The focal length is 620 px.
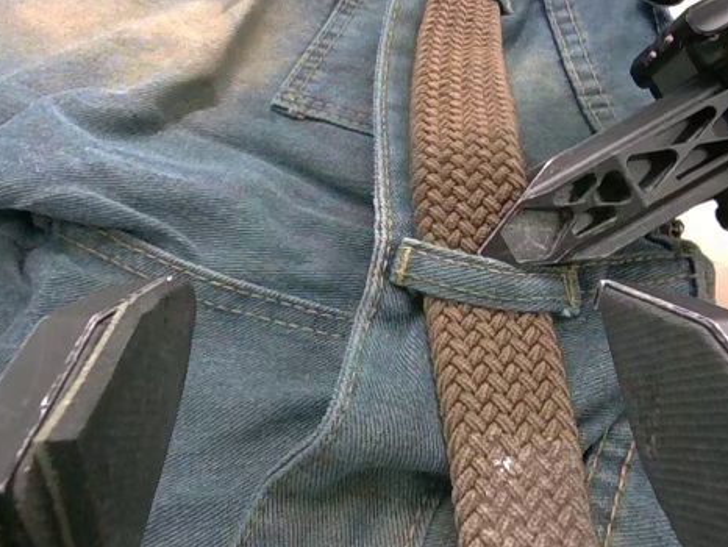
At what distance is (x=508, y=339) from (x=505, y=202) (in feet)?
0.123

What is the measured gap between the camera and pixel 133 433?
2.89 inches

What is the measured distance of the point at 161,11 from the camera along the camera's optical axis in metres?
0.251

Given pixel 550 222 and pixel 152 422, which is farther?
pixel 550 222

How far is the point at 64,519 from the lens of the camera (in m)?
0.063

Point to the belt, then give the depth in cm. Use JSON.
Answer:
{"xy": [496, 391], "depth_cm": 14.7}

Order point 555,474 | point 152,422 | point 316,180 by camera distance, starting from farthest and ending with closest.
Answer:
point 316,180
point 555,474
point 152,422

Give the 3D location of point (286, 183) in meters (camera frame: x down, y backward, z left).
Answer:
(-0.029, -0.199, 0.025)

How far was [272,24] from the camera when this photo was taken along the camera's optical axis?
24.3 cm

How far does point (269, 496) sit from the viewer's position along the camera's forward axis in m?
0.138

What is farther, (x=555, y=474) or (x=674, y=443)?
(x=555, y=474)

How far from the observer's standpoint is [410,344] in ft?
0.516

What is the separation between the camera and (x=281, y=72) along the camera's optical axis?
232 mm

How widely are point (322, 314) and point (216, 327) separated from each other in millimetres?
29

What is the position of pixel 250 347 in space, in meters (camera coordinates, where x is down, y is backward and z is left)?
(0.020, -0.163, 0.030)

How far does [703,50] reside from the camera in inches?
5.88

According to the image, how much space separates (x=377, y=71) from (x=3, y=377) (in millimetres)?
183

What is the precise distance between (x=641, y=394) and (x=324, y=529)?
81 mm
